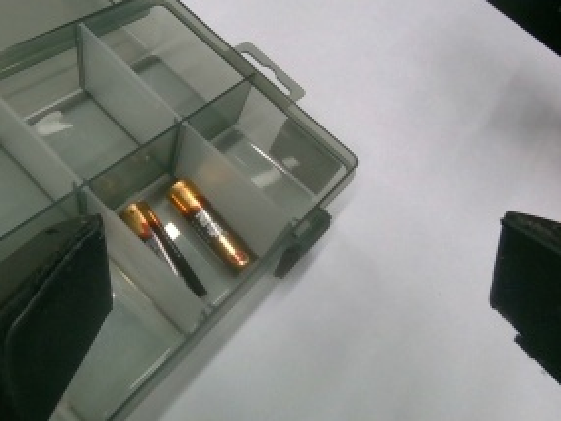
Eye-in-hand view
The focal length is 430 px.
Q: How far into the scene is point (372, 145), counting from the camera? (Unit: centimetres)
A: 26.3
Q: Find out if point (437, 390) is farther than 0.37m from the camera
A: Nope.
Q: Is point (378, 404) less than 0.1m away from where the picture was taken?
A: Nope.
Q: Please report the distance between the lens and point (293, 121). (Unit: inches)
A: 8.0
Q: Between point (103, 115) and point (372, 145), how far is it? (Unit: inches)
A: 6.0
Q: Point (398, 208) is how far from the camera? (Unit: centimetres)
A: 24.6
